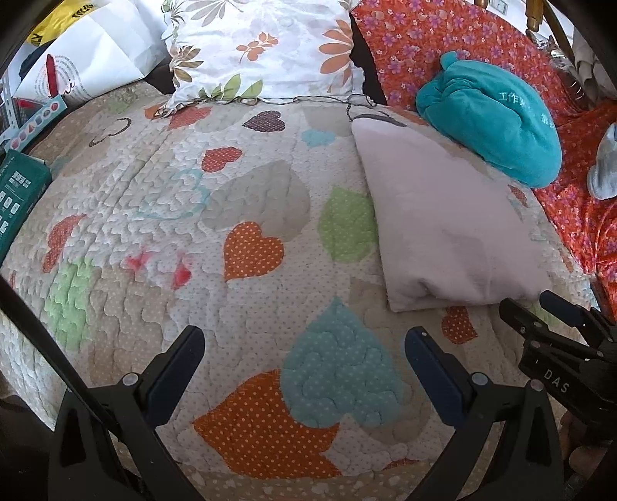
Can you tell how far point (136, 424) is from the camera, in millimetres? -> 41
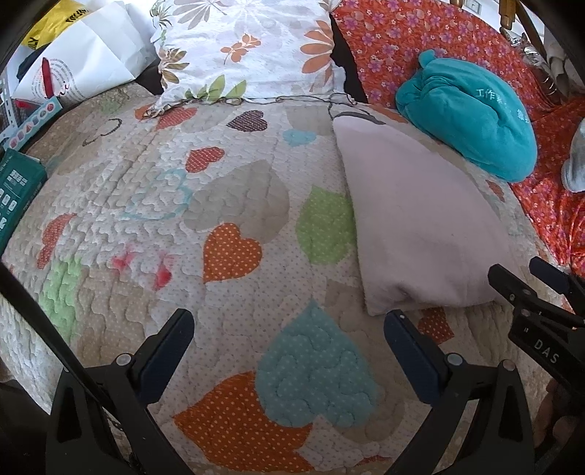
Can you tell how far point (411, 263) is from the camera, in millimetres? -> 144
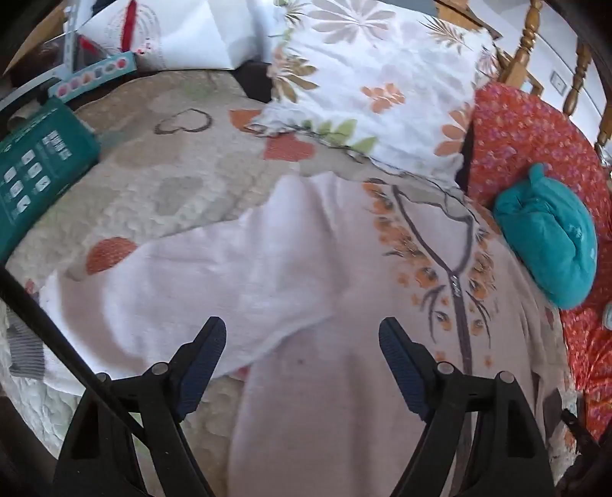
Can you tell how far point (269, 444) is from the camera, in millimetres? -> 125
